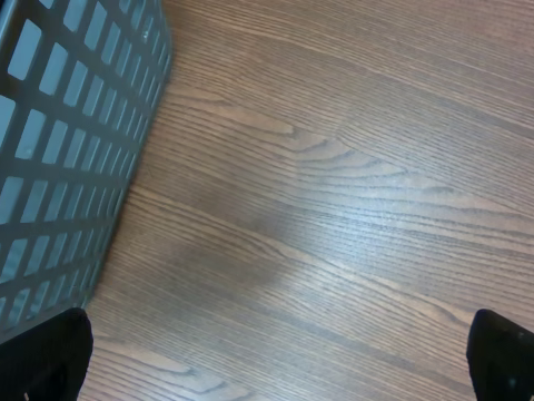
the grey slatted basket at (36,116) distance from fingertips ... 6.7 in.
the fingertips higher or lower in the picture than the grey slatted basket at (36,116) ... Lower.
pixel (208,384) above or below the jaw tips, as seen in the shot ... Below.
